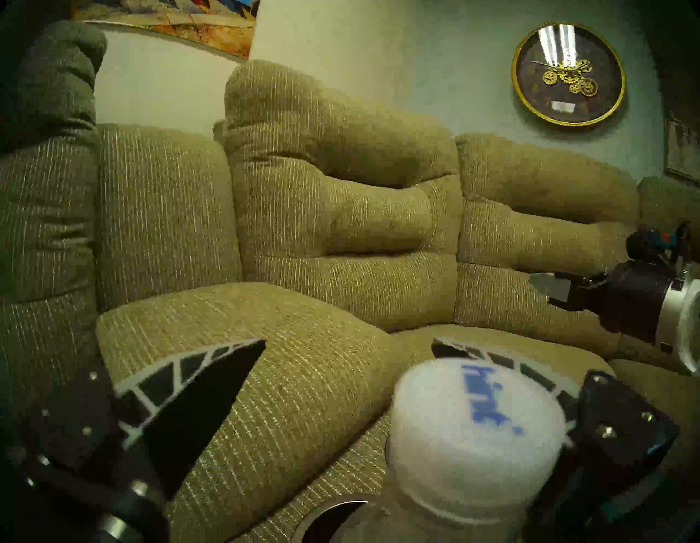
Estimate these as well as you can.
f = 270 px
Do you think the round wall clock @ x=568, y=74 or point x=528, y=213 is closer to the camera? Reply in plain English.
From the camera's viewpoint, the closer of the round wall clock @ x=568, y=74 and point x=528, y=213 is point x=528, y=213.
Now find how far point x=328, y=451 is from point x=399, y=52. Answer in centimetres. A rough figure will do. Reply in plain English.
Point x=399, y=52 and point x=328, y=451 are 185 centimetres apart.
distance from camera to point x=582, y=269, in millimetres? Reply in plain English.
The z-distance from the camera to point x=582, y=269 is 759 millimetres.
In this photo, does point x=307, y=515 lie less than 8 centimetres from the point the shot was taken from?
no
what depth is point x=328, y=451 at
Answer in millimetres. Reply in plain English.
The distance from the camera to point x=328, y=451 is 229 millimetres.
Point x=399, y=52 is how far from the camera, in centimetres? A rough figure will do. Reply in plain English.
Relative to the camera, point x=399, y=52 sits at a depth of 137 centimetres.
